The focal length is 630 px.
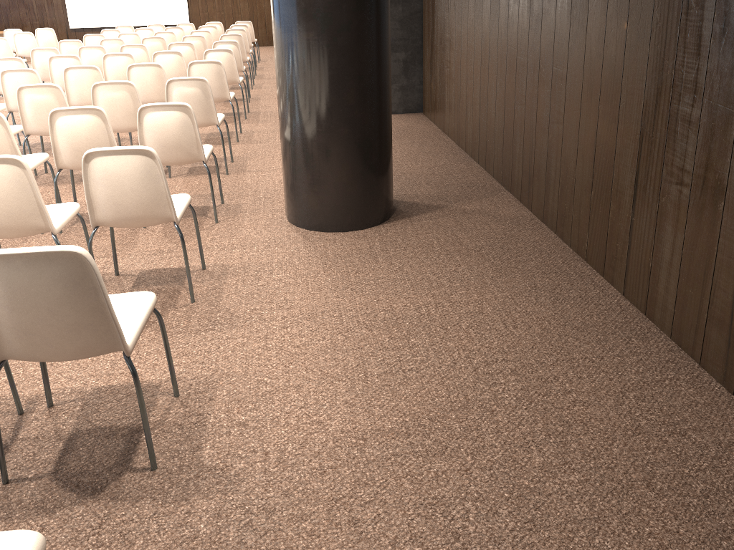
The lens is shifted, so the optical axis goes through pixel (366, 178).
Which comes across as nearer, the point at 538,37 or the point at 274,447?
the point at 274,447

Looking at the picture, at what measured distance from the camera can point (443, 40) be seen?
22.1ft

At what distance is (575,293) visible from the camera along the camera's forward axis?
337 cm

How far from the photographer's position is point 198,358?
9.45 feet

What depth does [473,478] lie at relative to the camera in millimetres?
2143

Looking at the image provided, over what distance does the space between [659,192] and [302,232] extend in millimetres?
2286

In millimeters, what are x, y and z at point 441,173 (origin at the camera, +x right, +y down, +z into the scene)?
(651, -39, 5509)

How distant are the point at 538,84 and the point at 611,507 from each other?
284 cm

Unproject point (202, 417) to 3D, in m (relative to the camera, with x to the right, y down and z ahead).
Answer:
(-0.65, 0.95, 2.49)

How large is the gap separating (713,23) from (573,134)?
53.3 inches

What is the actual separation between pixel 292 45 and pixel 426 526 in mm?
2872

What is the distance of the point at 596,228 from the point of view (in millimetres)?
3575

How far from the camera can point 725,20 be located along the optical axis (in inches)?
95.7

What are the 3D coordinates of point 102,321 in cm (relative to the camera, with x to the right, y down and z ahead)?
(-86, 46, 203)

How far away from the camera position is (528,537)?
1914mm

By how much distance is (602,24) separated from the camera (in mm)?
3363

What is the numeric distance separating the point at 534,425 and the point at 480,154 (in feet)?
11.5

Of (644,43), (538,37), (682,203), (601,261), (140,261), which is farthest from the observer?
(538,37)

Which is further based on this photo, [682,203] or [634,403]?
[682,203]

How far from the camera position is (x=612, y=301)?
328cm

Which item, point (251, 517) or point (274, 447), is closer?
point (251, 517)

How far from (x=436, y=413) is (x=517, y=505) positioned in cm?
51

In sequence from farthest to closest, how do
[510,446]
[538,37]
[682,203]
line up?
[538,37] → [682,203] → [510,446]
